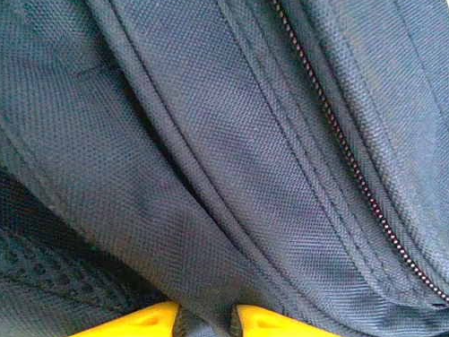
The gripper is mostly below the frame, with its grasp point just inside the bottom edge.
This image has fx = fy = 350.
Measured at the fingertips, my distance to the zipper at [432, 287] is seven centimetres.
